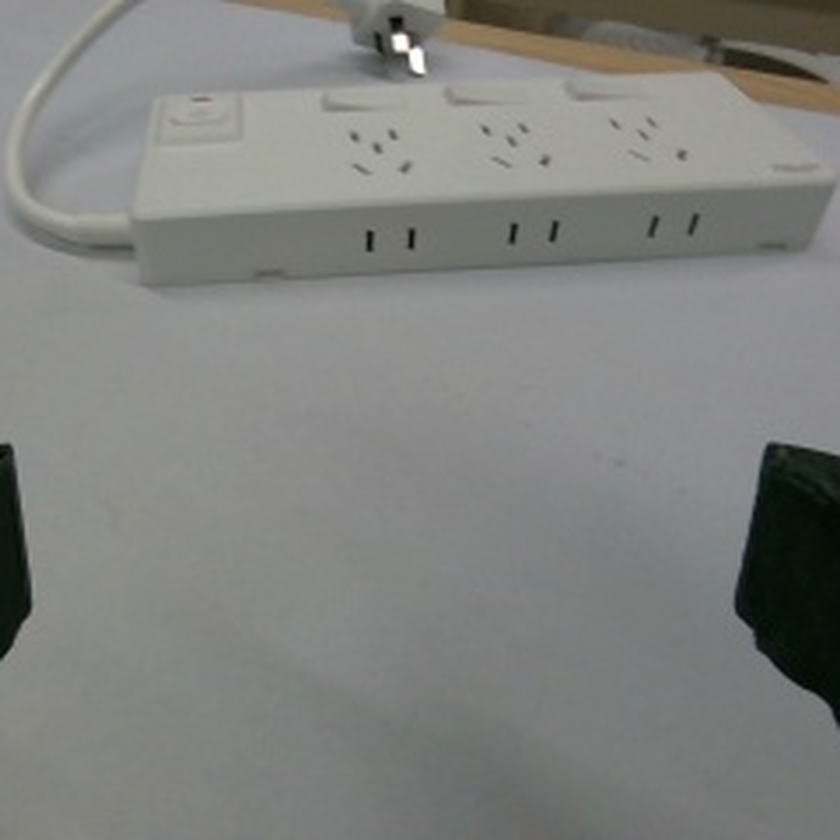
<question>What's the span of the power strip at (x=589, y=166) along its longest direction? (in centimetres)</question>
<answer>~20.9 cm</answer>
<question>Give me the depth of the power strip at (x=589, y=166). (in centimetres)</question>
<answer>~23.4 cm</answer>
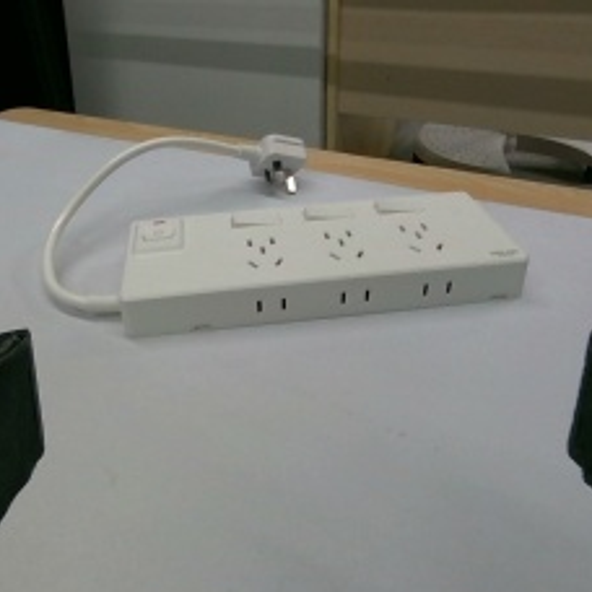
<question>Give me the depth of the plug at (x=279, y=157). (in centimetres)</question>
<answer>~41.1 cm</answer>
